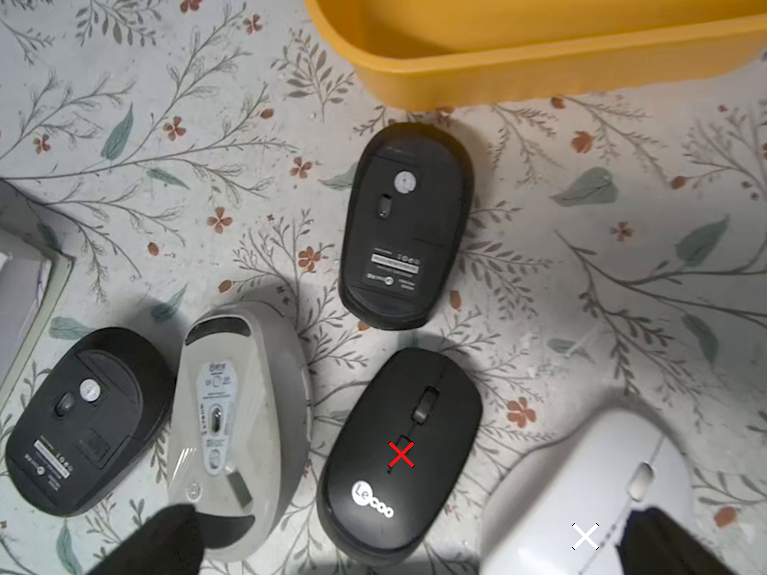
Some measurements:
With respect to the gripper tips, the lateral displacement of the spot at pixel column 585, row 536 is 73 mm right.
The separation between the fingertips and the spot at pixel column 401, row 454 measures 126 mm.
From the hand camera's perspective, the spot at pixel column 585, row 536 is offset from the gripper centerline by 101 mm down.
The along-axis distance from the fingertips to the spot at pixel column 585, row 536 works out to 70 mm.
